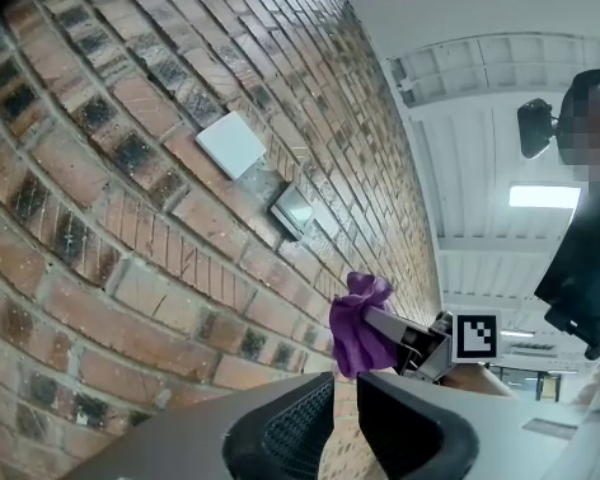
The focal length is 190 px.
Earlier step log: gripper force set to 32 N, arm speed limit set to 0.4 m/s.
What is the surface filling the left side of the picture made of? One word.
Brick

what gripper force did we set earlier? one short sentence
The gripper force was set to 32 N.

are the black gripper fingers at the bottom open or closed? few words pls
Open, with a slight gap

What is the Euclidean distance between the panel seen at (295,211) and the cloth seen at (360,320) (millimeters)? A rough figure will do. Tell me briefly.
235 mm

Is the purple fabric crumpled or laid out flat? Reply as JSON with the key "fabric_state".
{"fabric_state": "crumpled"}

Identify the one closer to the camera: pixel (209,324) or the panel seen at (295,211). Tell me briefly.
Pixel (209,324) is closer.

